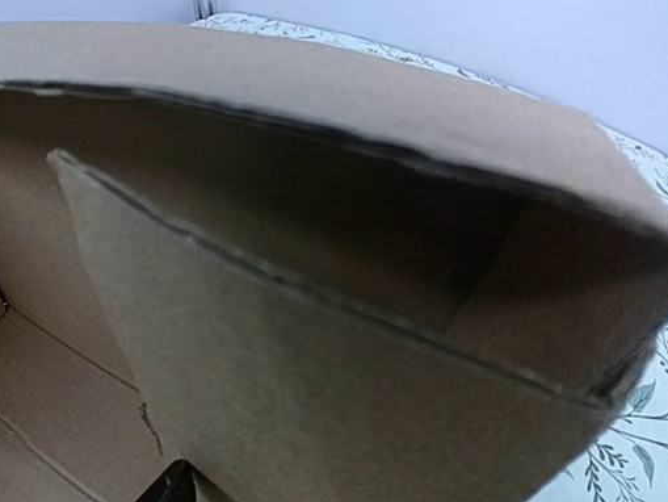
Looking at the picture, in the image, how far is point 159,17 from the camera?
650 mm

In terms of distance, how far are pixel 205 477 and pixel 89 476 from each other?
0.479 feet

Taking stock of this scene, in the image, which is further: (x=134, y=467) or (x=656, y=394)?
(x=656, y=394)

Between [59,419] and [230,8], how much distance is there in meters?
0.719

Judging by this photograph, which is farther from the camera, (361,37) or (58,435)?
(361,37)

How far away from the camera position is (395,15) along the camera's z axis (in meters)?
0.547

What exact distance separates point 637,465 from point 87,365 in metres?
0.321

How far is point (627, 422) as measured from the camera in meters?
0.220

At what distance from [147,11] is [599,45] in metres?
0.665

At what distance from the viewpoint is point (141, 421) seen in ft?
0.666

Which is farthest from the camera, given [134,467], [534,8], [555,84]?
[555,84]

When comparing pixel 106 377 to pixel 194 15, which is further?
pixel 194 15

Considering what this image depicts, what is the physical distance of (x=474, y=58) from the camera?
524 mm

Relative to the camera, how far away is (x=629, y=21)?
37.7 centimetres

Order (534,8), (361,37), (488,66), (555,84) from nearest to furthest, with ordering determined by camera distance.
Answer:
1. (534,8)
2. (555,84)
3. (488,66)
4. (361,37)

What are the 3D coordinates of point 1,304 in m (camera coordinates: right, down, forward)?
(-0.209, 0.034, 0.227)

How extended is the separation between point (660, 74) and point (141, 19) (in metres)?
0.747

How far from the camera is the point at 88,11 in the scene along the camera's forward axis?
1.741ft

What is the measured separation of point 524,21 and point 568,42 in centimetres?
5.9

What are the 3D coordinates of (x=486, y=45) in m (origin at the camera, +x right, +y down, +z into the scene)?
(0.194, -0.257, 0.503)

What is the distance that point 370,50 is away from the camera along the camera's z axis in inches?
22.19

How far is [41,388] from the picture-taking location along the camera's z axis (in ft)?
0.677

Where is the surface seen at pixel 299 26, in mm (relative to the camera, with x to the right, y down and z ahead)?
(-50, -345, 631)
